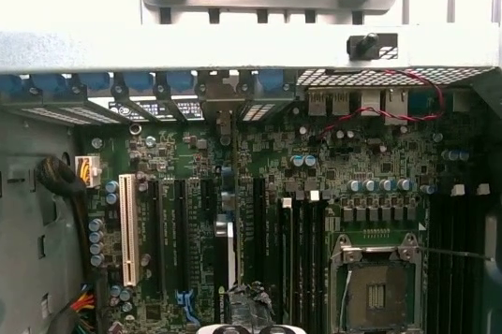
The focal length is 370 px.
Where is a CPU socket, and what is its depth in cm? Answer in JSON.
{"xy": [378, 289], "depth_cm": 30.1}
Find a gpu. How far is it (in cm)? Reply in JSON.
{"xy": [227, 252], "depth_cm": 22.4}
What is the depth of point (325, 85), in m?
0.254
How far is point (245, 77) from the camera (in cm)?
17.9
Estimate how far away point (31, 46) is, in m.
0.135
